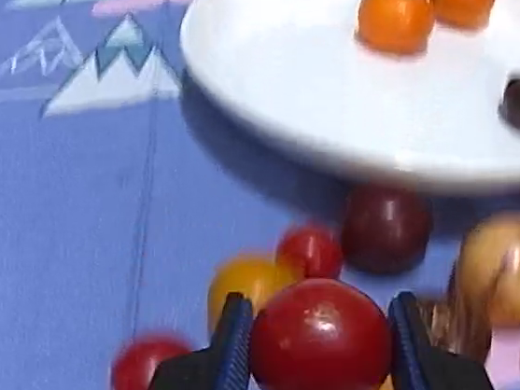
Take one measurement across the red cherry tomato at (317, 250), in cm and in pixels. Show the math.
True size ≈ 2.5 cm
Opposite edges: (276, 250), (342, 250)
Size in the image = 342 − 276 = 66 px
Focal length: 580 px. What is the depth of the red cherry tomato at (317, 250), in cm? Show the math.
Depth = focal length × true size ÷ size in the image = 580 × 2.5 ÷ 66 = 22.0 cm
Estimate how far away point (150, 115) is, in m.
0.31
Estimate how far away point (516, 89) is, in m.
0.29
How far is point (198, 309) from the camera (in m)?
0.22
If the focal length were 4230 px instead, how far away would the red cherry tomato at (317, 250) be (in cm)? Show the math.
Depth = focal length × true size ÷ size in the image = 4230 × 2.5 ÷ 66 = 160.2 cm
